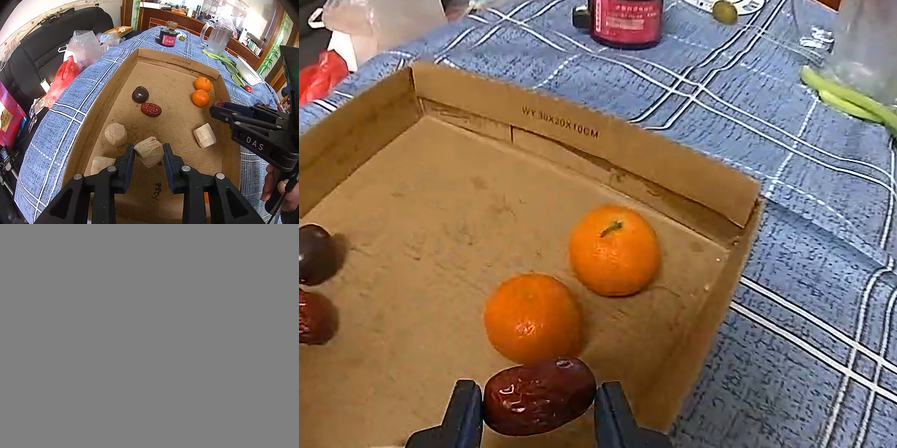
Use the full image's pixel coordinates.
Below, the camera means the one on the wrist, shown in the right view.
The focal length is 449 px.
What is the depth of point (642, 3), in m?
0.269
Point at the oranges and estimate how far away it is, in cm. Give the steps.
Location: (532, 317)
Edge pixels: (484, 326), (582, 309)
Size in pixels = √((582 − 484)² + (326 − 309)²) = 99 px
True size ≈ 3.4 cm
Depth = focal length × true size / size in pixels = 449 × 3.4 / 99 = 15.4 cm
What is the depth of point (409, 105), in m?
0.246
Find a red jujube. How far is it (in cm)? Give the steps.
Location: (538, 395)
Edge pixels: (531, 364), (547, 433)
Size in pixels = √((547 − 531)² + (433 − 364)²) = 71 px
True size ≈ 1.9 cm
Depth = focal length × true size / size in pixels = 449 × 1.9 / 71 = 12.0 cm
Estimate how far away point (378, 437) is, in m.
0.149
